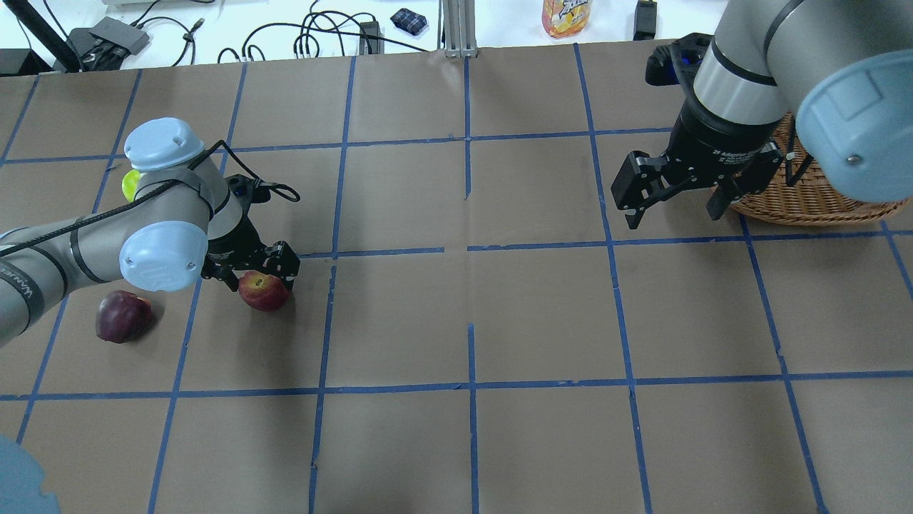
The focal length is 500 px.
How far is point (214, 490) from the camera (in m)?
0.744
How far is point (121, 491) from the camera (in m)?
0.746
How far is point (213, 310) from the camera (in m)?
0.867
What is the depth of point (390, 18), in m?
1.227
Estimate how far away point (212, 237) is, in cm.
65.6
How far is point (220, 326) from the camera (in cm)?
85.1
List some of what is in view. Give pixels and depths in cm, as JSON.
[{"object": "dark red apple", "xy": [121, 316], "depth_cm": 79.7}, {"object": "black power adapter", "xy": [644, 17], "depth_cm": 115.8}, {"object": "dark blue checked pouch", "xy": [411, 22], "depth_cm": 120.8}, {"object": "orange juice bottle", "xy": [559, 17], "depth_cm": 114.6}, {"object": "black usb hub", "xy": [115, 33], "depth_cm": 123.5}, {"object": "aluminium frame post", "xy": [458, 16], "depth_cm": 97.5}]
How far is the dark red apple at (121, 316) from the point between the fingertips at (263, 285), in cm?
22.5
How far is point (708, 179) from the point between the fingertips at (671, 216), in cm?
7.9
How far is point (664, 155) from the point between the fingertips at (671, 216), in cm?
10.7
